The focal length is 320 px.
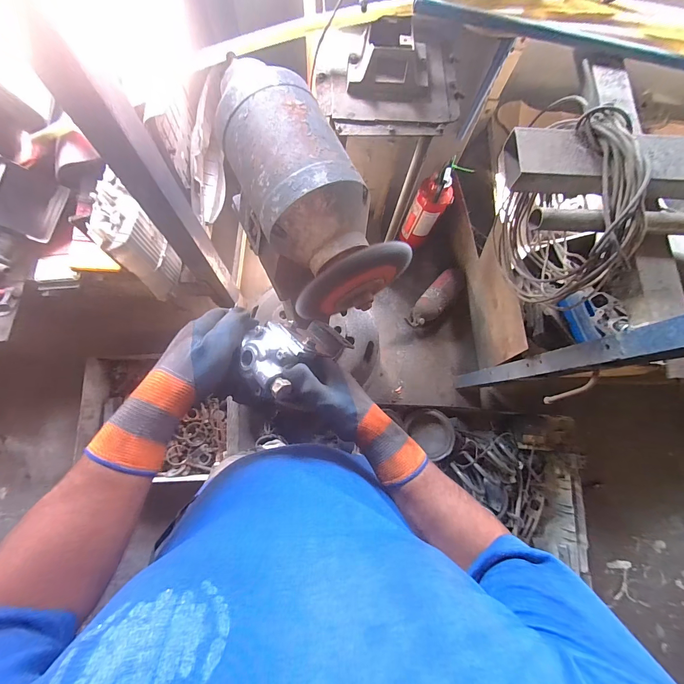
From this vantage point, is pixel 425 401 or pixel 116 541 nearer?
pixel 116 541

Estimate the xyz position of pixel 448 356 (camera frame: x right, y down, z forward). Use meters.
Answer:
(0.470, 0.064, 1.417)

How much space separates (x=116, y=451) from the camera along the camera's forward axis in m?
0.27

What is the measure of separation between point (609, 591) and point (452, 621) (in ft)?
5.17

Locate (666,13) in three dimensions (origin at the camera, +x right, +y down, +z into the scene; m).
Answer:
(0.655, -0.663, 0.651)

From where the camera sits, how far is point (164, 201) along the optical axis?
2.391ft

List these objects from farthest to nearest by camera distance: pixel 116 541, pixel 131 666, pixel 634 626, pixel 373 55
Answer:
pixel 634 626
pixel 373 55
pixel 116 541
pixel 131 666

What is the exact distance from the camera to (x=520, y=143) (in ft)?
1.90

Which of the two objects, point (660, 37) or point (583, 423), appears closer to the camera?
point (660, 37)

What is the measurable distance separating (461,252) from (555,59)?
2.465 ft

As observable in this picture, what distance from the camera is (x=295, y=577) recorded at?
0.695 ft

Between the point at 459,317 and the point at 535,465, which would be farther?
the point at 459,317

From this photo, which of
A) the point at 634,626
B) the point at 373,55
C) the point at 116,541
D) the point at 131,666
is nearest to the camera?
the point at 131,666

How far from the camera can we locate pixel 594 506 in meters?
1.42

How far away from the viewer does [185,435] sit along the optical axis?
127.3cm

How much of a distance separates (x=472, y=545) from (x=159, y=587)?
26.8 centimetres

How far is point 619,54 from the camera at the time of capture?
71.4 cm

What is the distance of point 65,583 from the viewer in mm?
252

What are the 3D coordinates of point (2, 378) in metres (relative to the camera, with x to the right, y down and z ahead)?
(-1.497, 0.159, 1.421)

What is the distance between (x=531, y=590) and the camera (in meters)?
0.26

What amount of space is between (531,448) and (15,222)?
6.366 feet

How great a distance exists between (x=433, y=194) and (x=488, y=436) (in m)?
0.96

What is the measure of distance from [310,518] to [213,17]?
1.52 m
